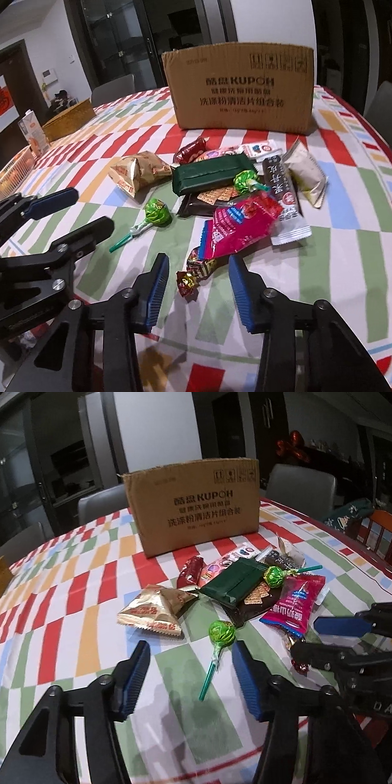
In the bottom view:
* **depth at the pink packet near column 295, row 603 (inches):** 6.3
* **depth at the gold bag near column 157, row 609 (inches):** 7.0
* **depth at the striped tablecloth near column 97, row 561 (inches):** 13.7
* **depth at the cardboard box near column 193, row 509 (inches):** 11.3
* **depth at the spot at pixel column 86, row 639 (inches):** 7.7
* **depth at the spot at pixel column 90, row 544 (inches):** 17.2
